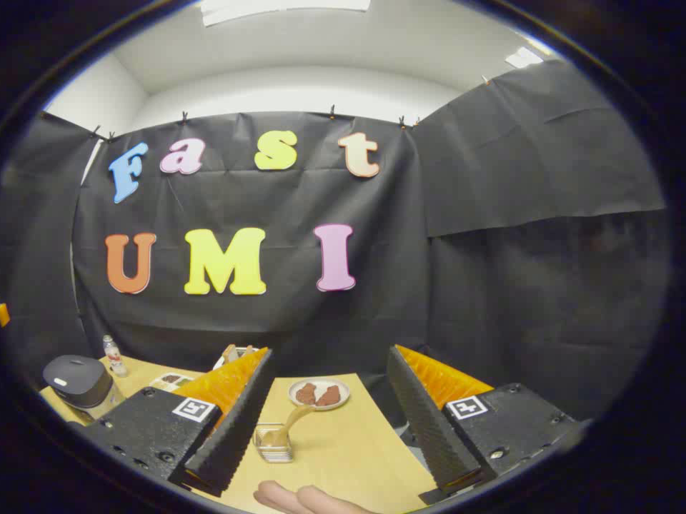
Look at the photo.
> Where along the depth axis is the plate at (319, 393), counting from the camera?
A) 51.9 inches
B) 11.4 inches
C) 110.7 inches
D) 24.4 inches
D
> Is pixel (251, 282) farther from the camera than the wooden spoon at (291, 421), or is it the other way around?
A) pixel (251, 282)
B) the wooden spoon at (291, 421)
A
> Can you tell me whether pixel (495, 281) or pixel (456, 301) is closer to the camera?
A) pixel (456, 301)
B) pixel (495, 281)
B
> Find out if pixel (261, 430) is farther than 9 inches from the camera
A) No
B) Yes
B
